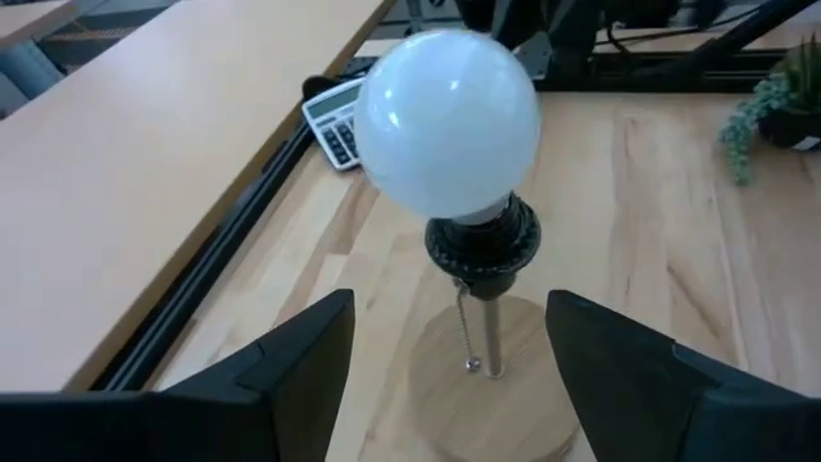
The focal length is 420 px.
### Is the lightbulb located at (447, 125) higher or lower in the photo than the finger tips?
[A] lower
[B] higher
[B] higher

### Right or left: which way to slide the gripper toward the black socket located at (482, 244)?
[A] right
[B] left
[A] right

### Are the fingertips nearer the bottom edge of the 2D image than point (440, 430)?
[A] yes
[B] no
[B] no

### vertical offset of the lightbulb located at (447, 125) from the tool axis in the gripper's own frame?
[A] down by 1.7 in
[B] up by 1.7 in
[B] up by 1.7 in

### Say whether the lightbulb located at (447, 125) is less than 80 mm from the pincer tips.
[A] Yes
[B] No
[A] Yes

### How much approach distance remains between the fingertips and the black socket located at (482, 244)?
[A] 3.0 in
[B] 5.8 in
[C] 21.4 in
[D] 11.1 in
[A] 3.0 in

